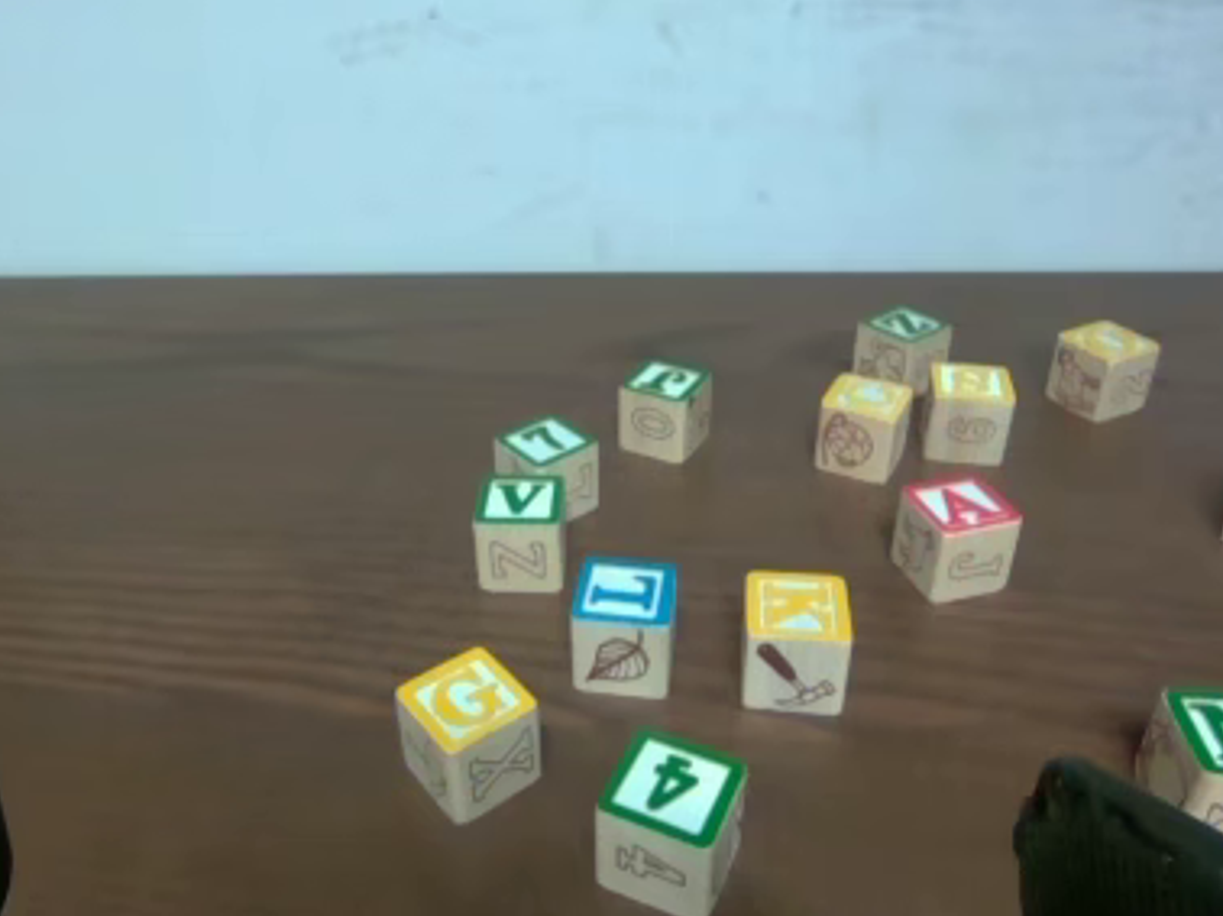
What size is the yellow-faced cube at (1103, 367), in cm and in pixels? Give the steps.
Physical span ≈ 4.2 cm
Edge pixels: (1090, 419), (1114, 325)
Span in pixels = √((1114 − 1090)² + (419 − 325)²) = 97 px
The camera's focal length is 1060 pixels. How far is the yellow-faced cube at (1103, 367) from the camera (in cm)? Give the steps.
Distance = focal length × physical span ÷ span in pixels = 1060 × 4.2 ÷ 97 = 45.9 cm
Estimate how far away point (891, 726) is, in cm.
31.3
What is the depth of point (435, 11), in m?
0.56
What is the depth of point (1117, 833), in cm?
8.1
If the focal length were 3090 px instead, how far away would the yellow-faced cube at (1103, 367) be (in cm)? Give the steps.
Distance = focal length × physical span ÷ span in pixels = 3090 × 4.2 ÷ 97 = 133.8 cm
